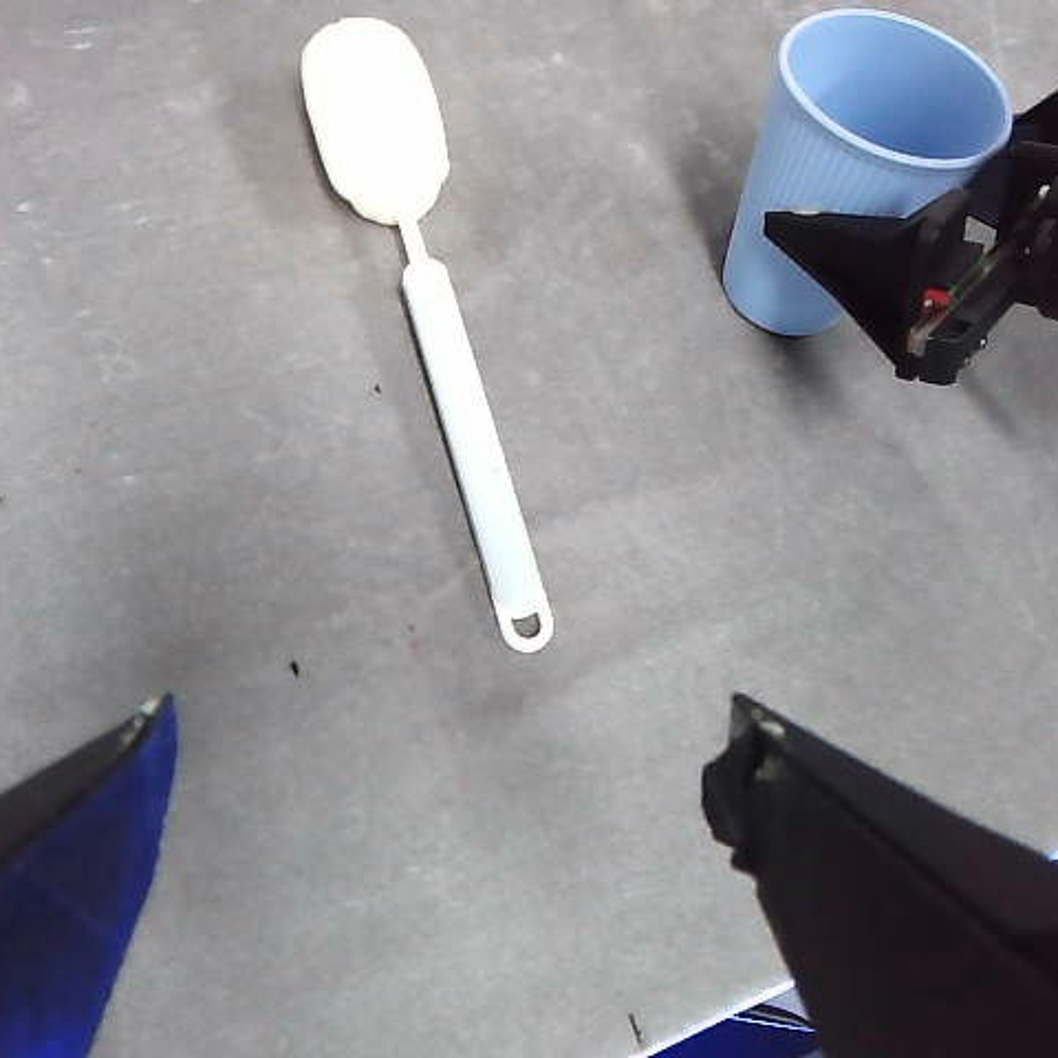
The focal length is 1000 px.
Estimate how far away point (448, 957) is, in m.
0.313
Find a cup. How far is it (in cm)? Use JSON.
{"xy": [882, 120], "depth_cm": 39.5}
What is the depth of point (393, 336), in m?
0.411
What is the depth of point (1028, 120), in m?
0.351
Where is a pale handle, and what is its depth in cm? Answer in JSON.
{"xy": [474, 450], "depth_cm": 37.9}
